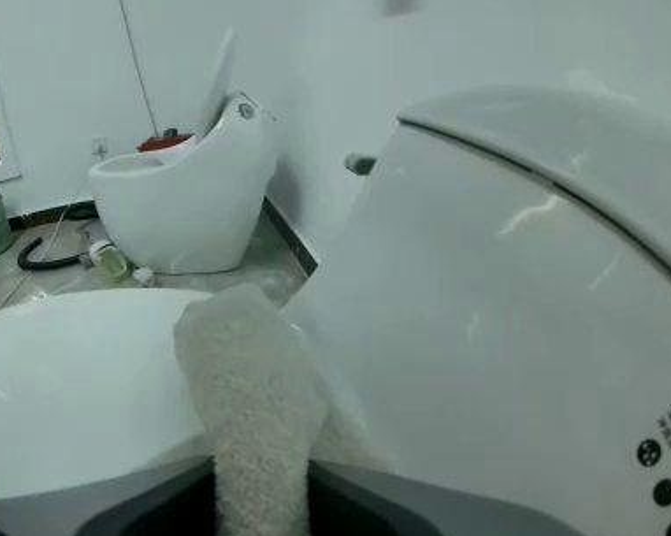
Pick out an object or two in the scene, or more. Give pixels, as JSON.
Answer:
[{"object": "lid", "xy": [34, 396]}, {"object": "pale fluffy cloth", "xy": [252, 480]}]

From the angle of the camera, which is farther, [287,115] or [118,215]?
[287,115]

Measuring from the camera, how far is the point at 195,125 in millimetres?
1322

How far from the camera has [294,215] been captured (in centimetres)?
121.9

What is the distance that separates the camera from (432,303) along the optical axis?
0.526ft

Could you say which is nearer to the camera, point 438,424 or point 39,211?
point 438,424

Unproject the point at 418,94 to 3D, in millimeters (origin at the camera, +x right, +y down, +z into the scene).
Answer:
(196, -379, 561)

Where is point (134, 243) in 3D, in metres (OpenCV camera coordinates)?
(-0.703, -0.118, 0.777)

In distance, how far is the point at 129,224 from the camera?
2.383 feet

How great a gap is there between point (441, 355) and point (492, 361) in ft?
0.099

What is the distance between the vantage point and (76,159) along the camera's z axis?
3.428 ft

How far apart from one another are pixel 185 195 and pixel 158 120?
3.028ft

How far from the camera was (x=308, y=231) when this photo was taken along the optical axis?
43.56 inches

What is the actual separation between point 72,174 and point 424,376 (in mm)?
1915

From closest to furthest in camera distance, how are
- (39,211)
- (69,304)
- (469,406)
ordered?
(469,406) < (69,304) < (39,211)

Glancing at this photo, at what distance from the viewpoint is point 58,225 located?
1044 mm

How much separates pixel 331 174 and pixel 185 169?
0.469 metres

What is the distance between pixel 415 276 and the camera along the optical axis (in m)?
0.175
